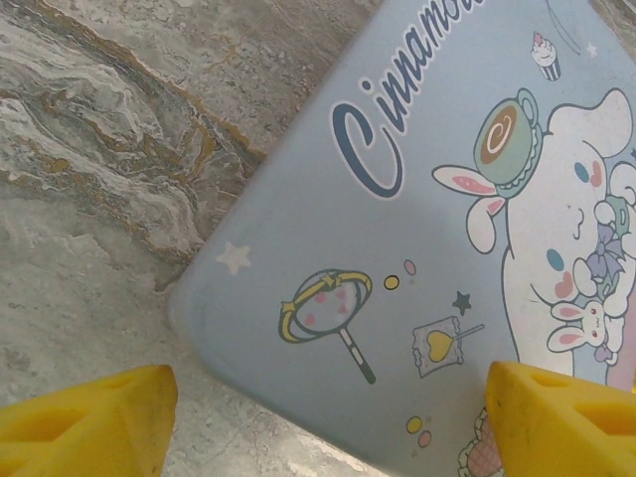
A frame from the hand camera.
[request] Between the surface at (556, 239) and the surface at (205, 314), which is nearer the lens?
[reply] The surface at (205, 314).
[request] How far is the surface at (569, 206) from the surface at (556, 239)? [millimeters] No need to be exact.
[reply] 14 millimeters.
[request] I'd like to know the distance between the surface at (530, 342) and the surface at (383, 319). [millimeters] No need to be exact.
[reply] 47 millimeters.
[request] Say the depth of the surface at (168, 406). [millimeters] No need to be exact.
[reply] 91 millimeters.
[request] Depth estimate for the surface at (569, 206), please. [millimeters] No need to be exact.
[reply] 120 millimeters.
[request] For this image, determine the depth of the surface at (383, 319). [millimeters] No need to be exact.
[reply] 86 millimeters.
